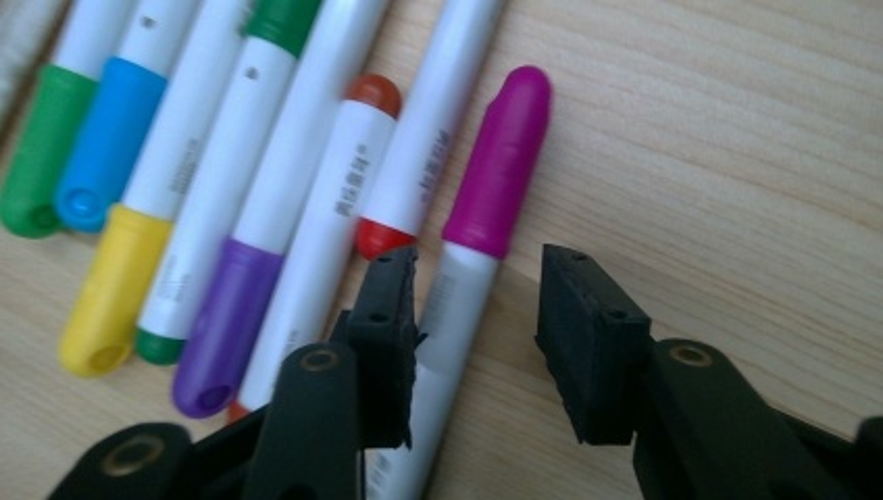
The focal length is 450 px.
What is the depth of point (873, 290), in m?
0.112
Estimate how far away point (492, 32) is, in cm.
11.8
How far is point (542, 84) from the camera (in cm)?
10.5
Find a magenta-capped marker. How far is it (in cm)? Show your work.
Pixel: (480, 226)
Opposite edges: (472, 247), (536, 69)
Apparent span = sqrt((536 - 472)^2 + (247 - 69)^2) = 189 px
Real span ≈ 4.4 cm
Distance = focal length * real span / apparent span = 450 * 4.4 / 189 = 10.5 cm
